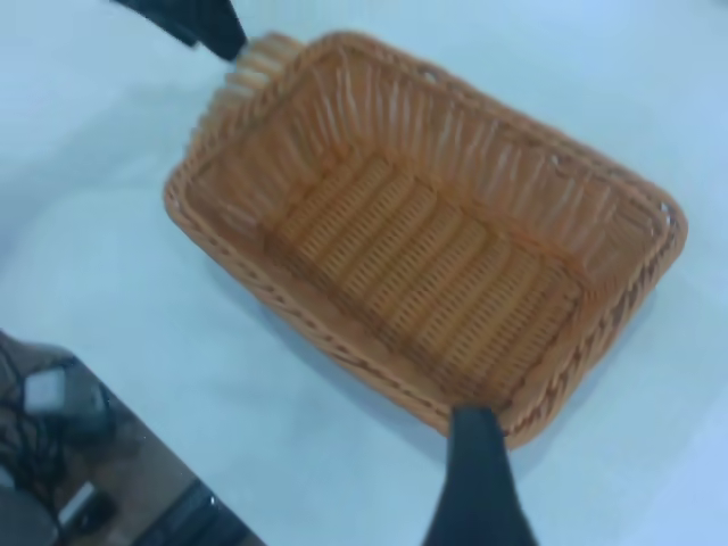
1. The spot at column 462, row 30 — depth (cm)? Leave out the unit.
61.0
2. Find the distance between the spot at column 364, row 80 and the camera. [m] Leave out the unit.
0.515
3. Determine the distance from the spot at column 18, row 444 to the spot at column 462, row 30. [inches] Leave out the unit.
47.4
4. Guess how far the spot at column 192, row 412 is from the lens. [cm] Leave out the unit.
48.0
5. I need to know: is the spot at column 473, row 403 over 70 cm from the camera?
Nope
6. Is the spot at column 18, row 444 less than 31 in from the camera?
Nope
